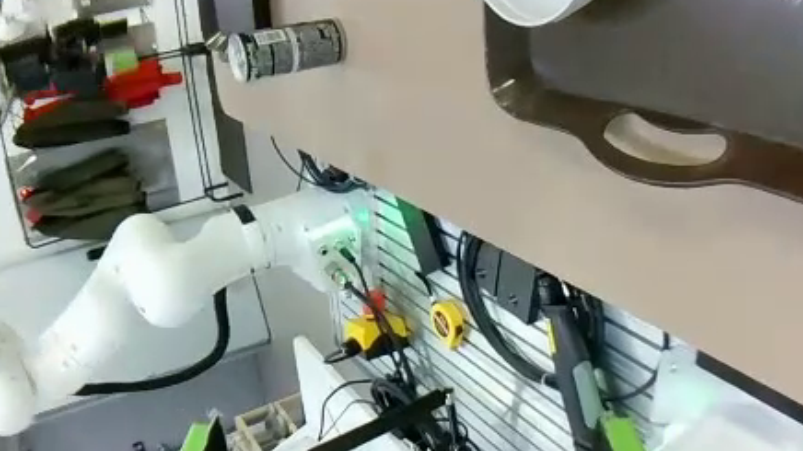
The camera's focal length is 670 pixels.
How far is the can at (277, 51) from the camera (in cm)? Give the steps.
Physical span ≈ 12.2 cm
Edges: (229, 59), (344, 41)
Span in pixels = √((344 - 229)² + (59 - 41)²) = 116 px
Distance from the camera = focal length · physical span / span in pixels = 670 · 12.2 / 116 = 70.5 cm
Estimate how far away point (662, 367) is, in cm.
60.7
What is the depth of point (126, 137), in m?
3.989
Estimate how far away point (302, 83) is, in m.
0.812
